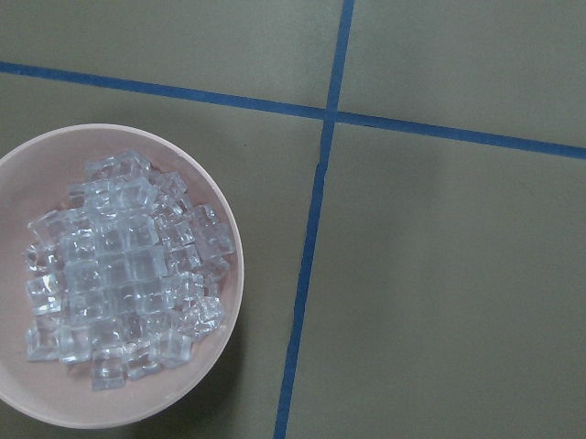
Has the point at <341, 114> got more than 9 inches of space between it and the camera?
yes
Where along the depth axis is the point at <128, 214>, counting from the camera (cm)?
Estimated at 32.2 centimeters.
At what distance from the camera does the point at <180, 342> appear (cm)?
32.1 centimeters or so.
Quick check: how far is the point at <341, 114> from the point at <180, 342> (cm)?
About 23.6 centimeters, straight-line.
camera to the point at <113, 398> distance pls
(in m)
Close to 0.306 meters.
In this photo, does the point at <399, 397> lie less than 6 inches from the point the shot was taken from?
no
